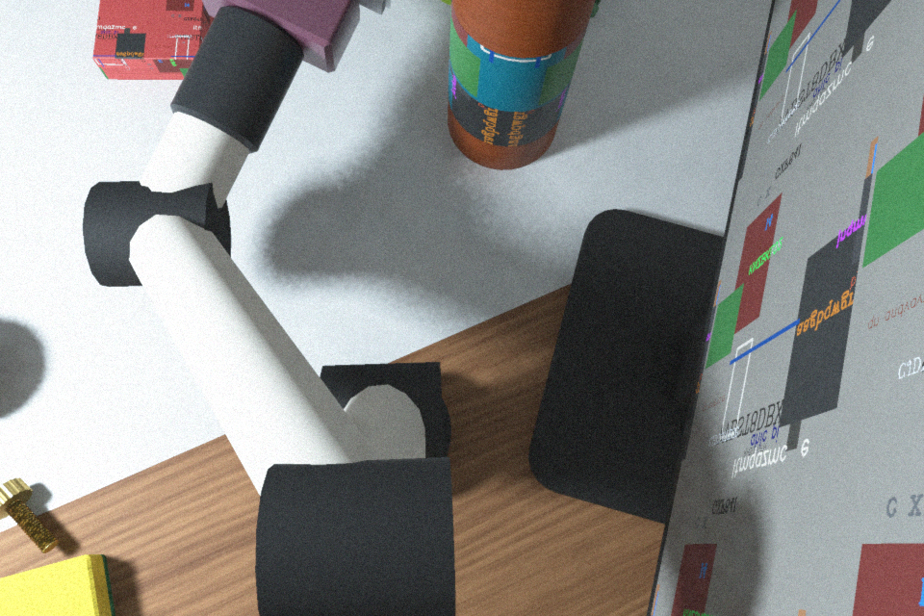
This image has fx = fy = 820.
Operator: For the spot at pixel (570,355) and the monitor @ (778,345), which is farther from the camera?
Robot: the spot at pixel (570,355)
Operator: Which of the spot at pixel (87,156) and the bolt @ (23,514) is at the front, depth-wise?
Robot: the bolt @ (23,514)
Operator: What is the Euclidean distance between the monitor @ (778,345) and the spot at pixel (87,156), in centimetres?
Robot: 52.5 centimeters
Operator: What is the distance between the camera and the spot at pixel (744,144), in centimetres?
Robot: 55.0 centimeters
Operator: Say the depth of the spot at pixel (102,246). [centimetres]
Robot: 47.5 centimeters
Operator: the depth at the spot at pixel (251,174), in centimetres?
Robot: 63.8 centimeters
Operator: How far into the scene is the spot at pixel (637,477), counting from the camera, in centimetres?
Robot: 57.3 centimeters
Operator: How far off is the spot at pixel (332,380) from whoever took this picture, in centimetres?
Robot: 47.1 centimeters
